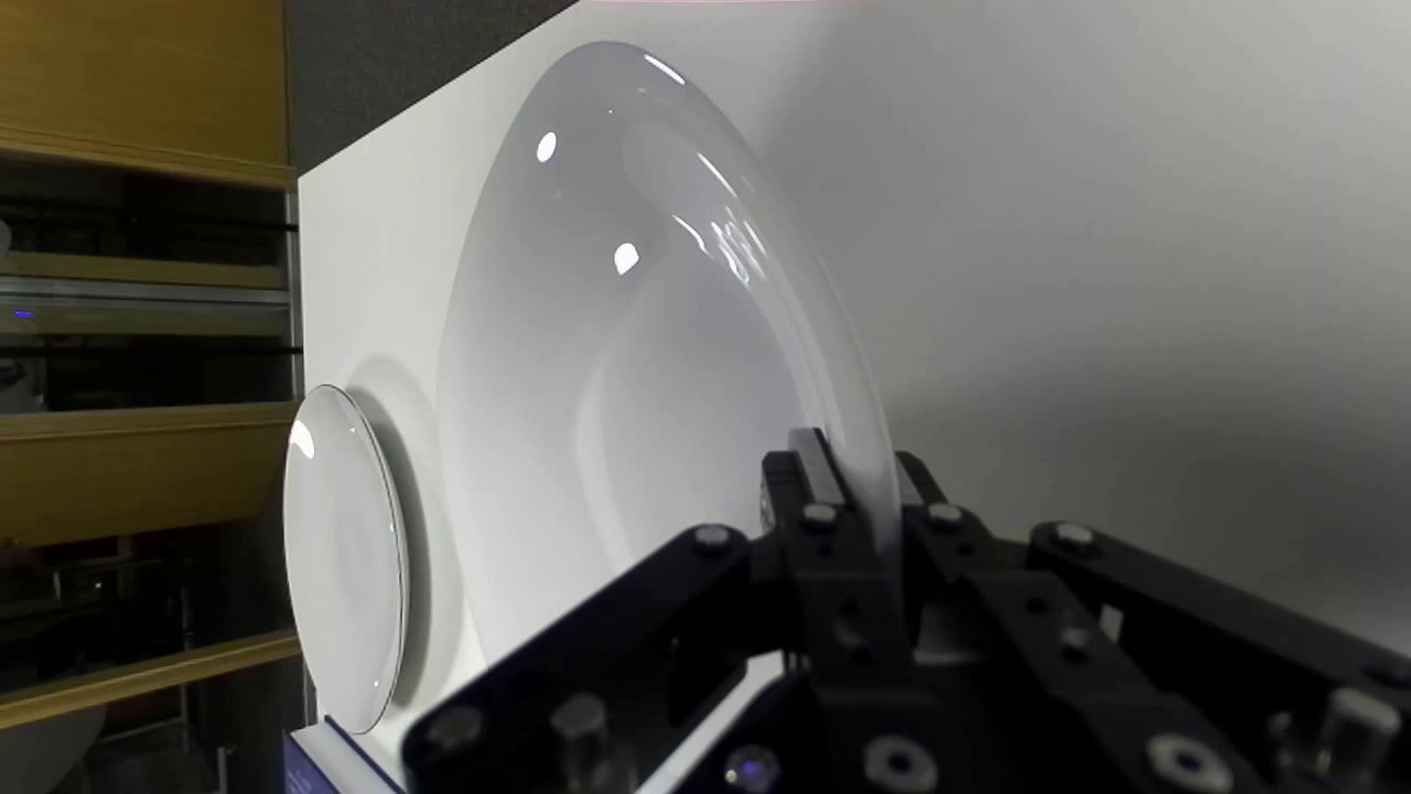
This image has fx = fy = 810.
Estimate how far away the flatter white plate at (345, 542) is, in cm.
53.8
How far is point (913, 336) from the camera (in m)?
0.242
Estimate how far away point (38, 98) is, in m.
2.273
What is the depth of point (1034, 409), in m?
0.216
